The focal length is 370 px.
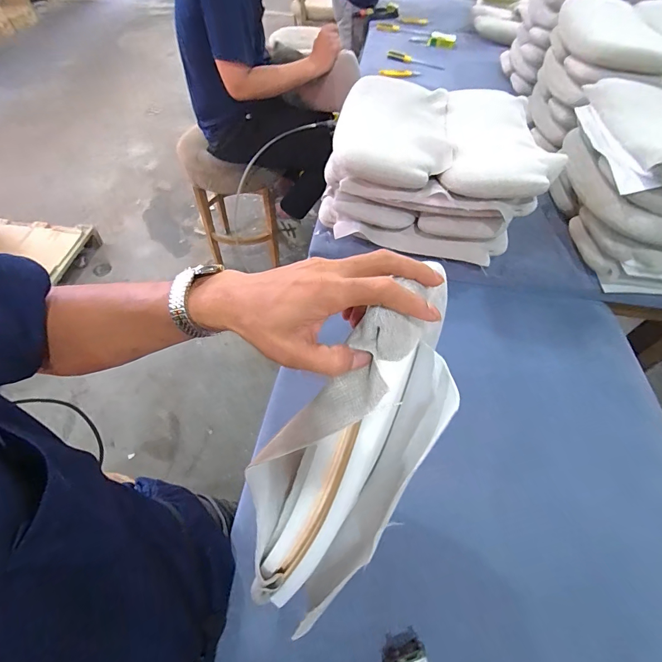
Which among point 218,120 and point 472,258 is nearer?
point 472,258

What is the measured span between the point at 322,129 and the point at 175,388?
44.71 inches

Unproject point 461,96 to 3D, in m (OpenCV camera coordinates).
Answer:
(0.324, -0.581, 0.905)

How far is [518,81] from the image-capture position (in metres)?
1.484

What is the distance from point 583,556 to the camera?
56.0 centimetres

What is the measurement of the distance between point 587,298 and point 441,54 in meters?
1.472

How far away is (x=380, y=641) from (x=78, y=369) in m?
0.511

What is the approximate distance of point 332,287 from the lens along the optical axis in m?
0.250

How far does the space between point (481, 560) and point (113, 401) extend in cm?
138.4

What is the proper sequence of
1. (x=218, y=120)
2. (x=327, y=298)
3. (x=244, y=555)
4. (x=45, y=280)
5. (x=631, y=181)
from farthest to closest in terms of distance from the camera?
(x=218, y=120)
(x=631, y=181)
(x=244, y=555)
(x=45, y=280)
(x=327, y=298)

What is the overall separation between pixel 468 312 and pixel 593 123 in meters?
0.520

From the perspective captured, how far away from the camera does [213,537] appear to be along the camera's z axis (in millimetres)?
489

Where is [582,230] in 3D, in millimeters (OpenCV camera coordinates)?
(607, -241, 881)

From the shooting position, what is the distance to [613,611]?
52.6 centimetres

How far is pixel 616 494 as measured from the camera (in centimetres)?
62.6

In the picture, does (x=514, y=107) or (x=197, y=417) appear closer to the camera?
(x=514, y=107)

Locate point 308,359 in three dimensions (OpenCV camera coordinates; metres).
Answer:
(-0.016, 0.020, 0.255)

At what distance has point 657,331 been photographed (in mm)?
1036

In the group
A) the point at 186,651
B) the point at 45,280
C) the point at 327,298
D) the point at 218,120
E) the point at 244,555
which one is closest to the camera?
the point at 327,298

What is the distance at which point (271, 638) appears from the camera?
0.480 meters

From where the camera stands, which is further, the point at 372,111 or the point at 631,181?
the point at 372,111

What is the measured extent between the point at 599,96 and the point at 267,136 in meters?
0.992

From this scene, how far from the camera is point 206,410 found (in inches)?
57.54
